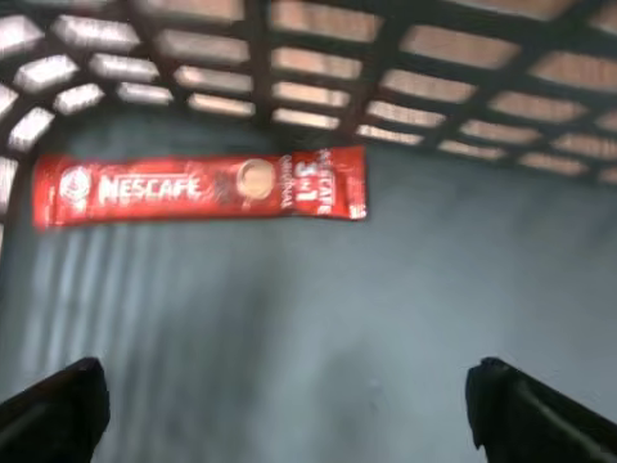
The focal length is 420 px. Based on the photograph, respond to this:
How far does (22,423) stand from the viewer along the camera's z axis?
0.212ft

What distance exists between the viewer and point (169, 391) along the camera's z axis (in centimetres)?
20.1

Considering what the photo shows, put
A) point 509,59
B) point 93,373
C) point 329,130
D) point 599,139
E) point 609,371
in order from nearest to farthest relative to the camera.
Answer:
point 93,373
point 509,59
point 599,139
point 329,130
point 609,371

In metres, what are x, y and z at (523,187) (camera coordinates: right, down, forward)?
(0.106, -0.022, 0.209)

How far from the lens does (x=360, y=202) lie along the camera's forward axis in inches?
7.99

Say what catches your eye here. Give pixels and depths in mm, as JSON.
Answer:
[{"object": "red Nescafe sachet", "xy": [203, 188], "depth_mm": 189}]

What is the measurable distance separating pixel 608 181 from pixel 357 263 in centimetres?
12.1

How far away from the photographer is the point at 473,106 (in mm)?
146

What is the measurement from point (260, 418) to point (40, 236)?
5.42 inches

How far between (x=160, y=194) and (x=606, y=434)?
0.572 feet

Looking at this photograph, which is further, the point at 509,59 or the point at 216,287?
the point at 216,287

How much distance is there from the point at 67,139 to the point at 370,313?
0.542 ft

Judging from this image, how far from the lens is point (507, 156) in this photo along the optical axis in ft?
0.610

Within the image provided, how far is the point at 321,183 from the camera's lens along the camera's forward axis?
0.654 feet

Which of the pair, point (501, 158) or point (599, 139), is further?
point (501, 158)

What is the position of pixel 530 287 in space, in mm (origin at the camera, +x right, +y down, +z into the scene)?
(109, 28, 208)

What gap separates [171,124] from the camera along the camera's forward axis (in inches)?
7.58

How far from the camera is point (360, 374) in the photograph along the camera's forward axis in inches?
8.06
